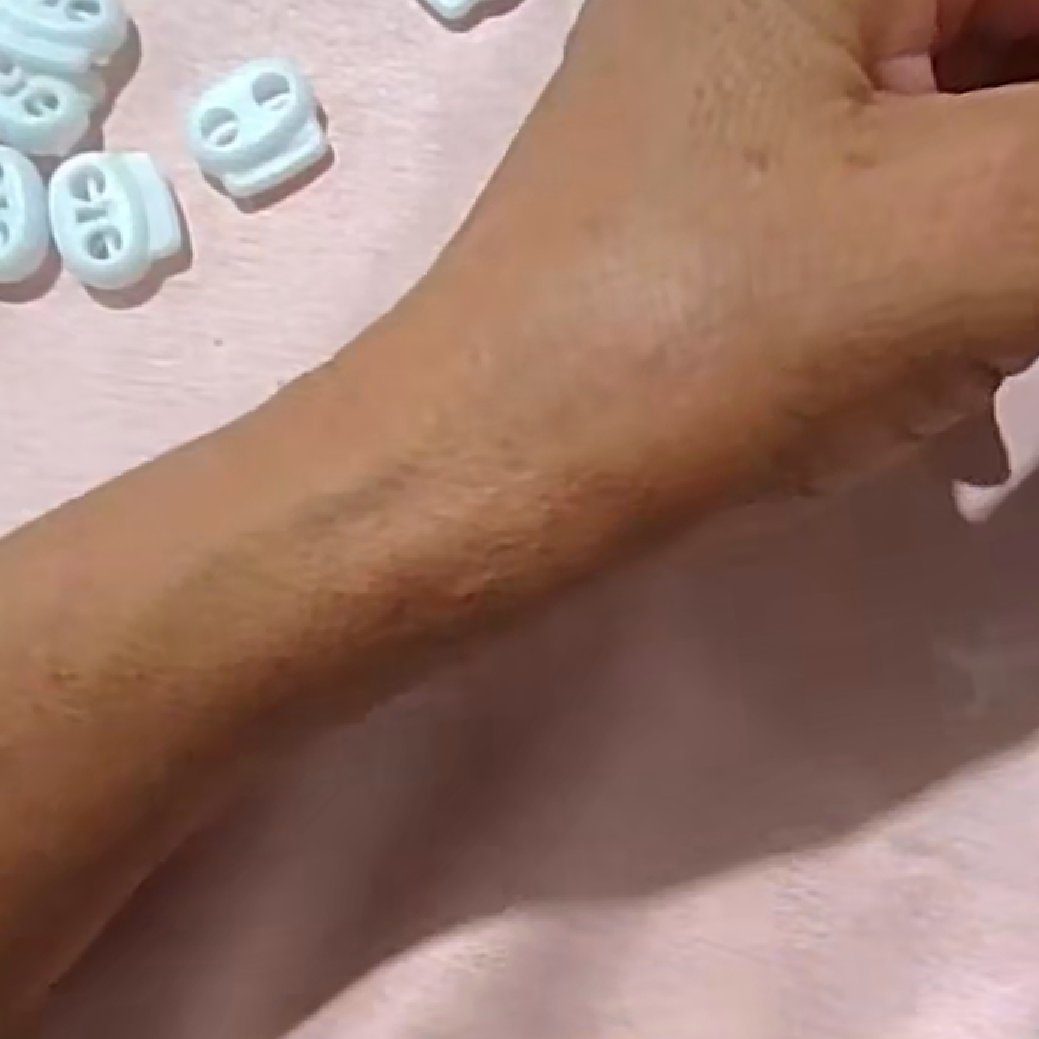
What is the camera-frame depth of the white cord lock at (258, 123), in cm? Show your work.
Edges: (195, 161), (316, 95)
Real size parallel to the image plane ≈ 2.2 cm
Size in pixels = sqrt((316 - 195)^2 + (161 - 95)^2) = 138 px
Focal length ≈ 1200 px
Depth = focal length * real size / size in pixels = 1200 * 2.2 / 138 = 19.1 cm
